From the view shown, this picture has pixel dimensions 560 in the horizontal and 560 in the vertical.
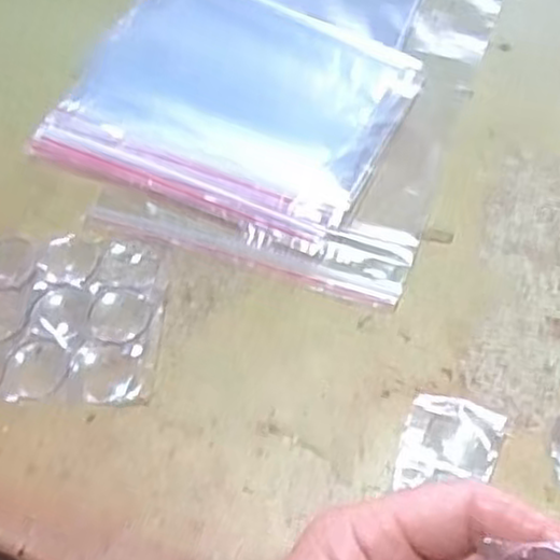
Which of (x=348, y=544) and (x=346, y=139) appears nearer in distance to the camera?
(x=348, y=544)

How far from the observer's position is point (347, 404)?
0.354 meters

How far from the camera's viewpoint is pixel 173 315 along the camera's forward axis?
0.389 meters

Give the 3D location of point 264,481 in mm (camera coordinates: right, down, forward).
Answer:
(-6, 85, 339)

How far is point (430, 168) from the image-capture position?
41.7cm

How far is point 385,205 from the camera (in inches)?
15.95

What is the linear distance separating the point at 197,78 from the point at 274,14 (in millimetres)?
67

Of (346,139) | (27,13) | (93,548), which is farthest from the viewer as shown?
(27,13)

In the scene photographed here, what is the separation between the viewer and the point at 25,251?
41.2cm

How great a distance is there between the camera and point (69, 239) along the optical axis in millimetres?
417

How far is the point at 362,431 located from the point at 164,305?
115 millimetres

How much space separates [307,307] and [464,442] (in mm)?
97

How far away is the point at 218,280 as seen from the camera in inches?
15.57

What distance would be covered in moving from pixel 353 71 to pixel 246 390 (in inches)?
7.76

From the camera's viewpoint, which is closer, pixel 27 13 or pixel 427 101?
pixel 427 101

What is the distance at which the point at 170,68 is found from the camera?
1.546 ft

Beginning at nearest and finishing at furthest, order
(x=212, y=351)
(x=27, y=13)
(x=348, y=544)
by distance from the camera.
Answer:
(x=348, y=544) → (x=212, y=351) → (x=27, y=13)

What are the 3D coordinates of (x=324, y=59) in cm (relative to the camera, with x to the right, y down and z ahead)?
(2.6, -12.8, 46.0)

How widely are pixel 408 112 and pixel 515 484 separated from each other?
0.210 meters

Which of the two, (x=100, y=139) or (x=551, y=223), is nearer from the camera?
(x=551, y=223)

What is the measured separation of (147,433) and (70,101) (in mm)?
213

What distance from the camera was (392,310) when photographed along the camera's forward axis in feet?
1.236

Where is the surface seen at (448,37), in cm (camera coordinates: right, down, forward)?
(10.0, -14.5, 46.9)
